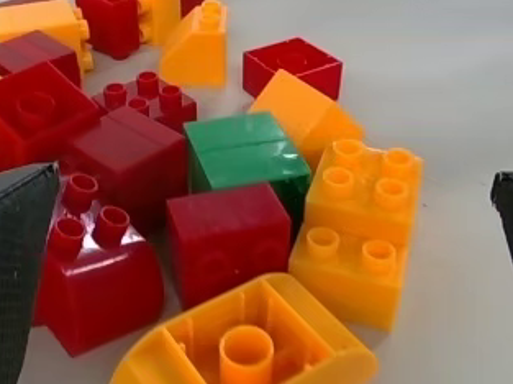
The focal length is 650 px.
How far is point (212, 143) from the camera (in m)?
0.216
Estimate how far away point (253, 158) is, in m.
0.208
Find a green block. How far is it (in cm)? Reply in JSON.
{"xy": [248, 153], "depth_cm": 21.1}
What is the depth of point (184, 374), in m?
0.145
